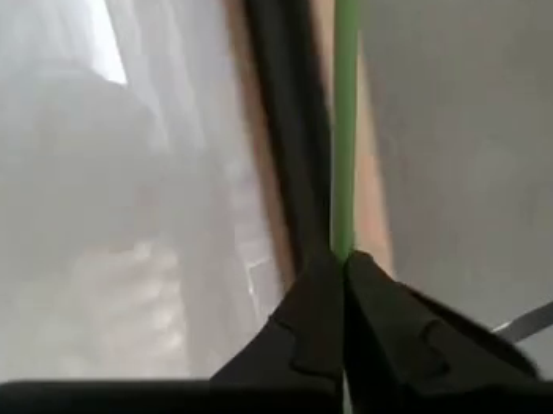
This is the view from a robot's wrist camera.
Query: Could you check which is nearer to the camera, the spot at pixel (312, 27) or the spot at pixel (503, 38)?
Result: spot at pixel (312, 27)
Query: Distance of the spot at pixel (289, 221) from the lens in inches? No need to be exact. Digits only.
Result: 8
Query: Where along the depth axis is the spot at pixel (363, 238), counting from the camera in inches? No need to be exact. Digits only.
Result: 8
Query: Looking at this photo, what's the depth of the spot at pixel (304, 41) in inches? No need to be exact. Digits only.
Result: 7
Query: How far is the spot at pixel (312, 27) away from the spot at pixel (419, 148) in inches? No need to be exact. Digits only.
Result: 44
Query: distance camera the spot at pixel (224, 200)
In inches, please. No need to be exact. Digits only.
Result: 7
